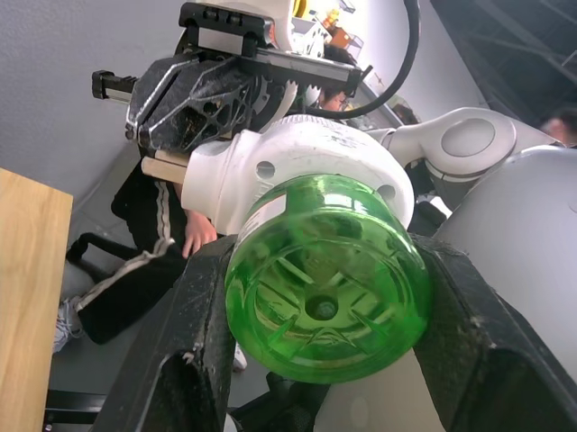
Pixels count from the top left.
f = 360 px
- Of pixel (x=20, y=220) and pixel (x=232, y=49), which has the smaller depth?
- Between pixel (x=20, y=220) and pixel (x=232, y=49), the lens is nearest to pixel (x=232, y=49).
- Could you estimate how much farther pixel (x=281, y=99) is from the camera than pixel (x=342, y=265)?
- Along the optical axis, pixel (x=281, y=99) is offset behind pixel (x=342, y=265) by 10.8 centimeters.
- How much distance separates the camera from pixel (x=29, y=49)?
- From where the picture was taken, pixel (x=29, y=49) is about 60.7 centimeters away.
- Find the depth of pixel (x=294, y=300).
- The estimated depth of pixel (x=294, y=300) from the camera is 7.5 centimeters.
- Quick one: depth of pixel (x=274, y=367)?
- The camera depth at pixel (x=274, y=367) is 7.9 centimeters.
- How far are pixel (x=29, y=49) and pixel (x=274, y=367) from each other?
- Going straight from pixel (x=29, y=49) to pixel (x=274, y=367) covers 75.0 centimeters.
